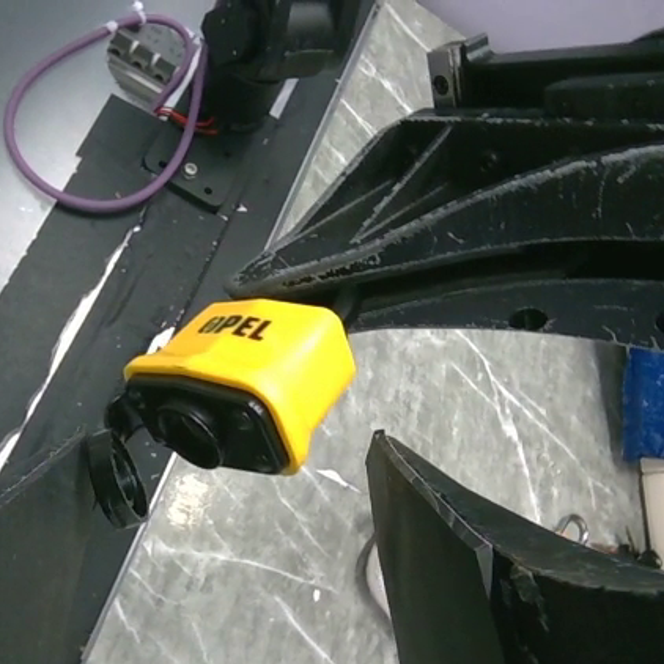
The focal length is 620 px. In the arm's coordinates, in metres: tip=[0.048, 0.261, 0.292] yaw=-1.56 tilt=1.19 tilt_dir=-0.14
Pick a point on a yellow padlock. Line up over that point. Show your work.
Yellow padlock: pixel (236, 392)
Spot straight below the gripper: (228, 451)
Error right in the picture ≈ -0.004 m
Error up in the picture ≈ 0.009 m
Picture right, in the arm's axes = (cos(yaw), sin(yaw)) = (cos(-1.56), sin(-1.56)) = (0.011, -1.000)
Picture up, in the arm's axes = (-sin(yaw), cos(yaw)) = (1.000, 0.011)
Move = error right × picture right + error up × picture up = -0.004 × (0.011, -1.000) + 0.009 × (1.000, 0.011) = (0.009, 0.004) m
Goal = tip + move = (0.048, 0.261) + (0.009, 0.004) = (0.057, 0.265) m
Distance to move = √(0.009² + 0.004²) = 0.010 m
Lined up already (within 0.02 m)? 0.010 < 0.02, so yes
